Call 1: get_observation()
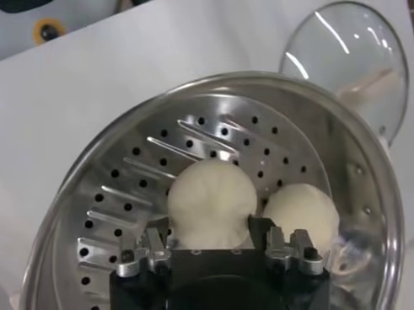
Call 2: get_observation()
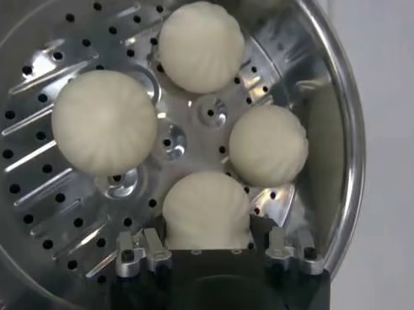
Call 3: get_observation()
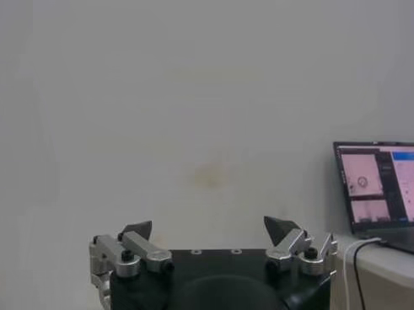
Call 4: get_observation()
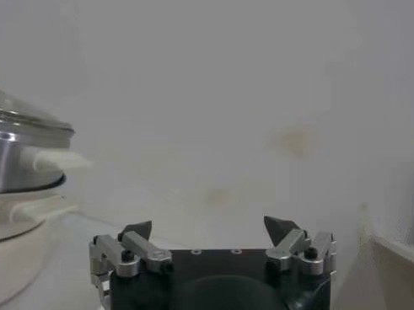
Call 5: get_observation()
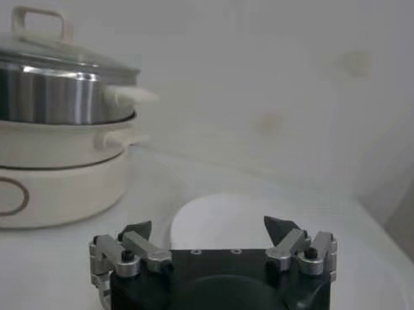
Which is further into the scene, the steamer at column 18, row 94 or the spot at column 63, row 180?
My answer is the spot at column 63, row 180.

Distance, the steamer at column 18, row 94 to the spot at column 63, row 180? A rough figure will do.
I'd say 114 mm.

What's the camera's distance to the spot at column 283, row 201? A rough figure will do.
That's 604 mm.

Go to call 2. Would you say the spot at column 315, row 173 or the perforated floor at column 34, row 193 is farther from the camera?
It would be the spot at column 315, row 173.

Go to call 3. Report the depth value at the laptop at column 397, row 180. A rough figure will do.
About 795 mm from the camera.

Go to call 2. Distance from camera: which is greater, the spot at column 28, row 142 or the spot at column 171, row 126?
I'd go with the spot at column 171, row 126.

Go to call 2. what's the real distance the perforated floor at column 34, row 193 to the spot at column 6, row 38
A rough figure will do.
The distance is about 113 mm.

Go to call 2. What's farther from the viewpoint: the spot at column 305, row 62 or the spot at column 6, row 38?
The spot at column 305, row 62 is the more distant one.

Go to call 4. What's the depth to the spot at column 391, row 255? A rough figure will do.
The spot at column 391, row 255 sits about 638 mm away.

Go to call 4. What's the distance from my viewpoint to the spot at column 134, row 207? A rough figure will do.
About 681 mm from the camera.

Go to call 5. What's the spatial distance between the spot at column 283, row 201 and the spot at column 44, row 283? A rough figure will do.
Just about 467 mm.

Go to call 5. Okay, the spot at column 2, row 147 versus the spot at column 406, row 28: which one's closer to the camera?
It's the spot at column 2, row 147.

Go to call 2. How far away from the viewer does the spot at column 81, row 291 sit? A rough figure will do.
The spot at column 81, row 291 sits about 200 mm away.

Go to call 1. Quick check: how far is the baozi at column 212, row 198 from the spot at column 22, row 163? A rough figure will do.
Approximately 245 mm.

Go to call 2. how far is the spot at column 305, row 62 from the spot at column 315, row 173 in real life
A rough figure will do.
That's roughly 101 mm.

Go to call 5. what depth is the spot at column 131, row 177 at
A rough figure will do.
It's about 575 mm away.

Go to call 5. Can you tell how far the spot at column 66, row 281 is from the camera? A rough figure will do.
About 293 mm.

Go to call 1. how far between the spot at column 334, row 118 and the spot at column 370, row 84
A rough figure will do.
I'd say 252 mm.

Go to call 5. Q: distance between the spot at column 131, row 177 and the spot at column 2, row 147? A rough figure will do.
Close to 287 mm.

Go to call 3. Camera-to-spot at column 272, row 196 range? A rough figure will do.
The camera is 765 mm from the spot at column 272, row 196.

